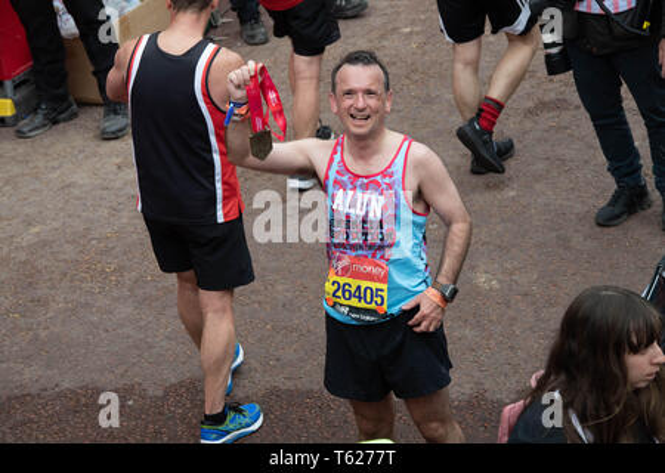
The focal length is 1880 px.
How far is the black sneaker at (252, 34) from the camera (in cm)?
1635.9
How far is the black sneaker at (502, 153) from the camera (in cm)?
1189.8
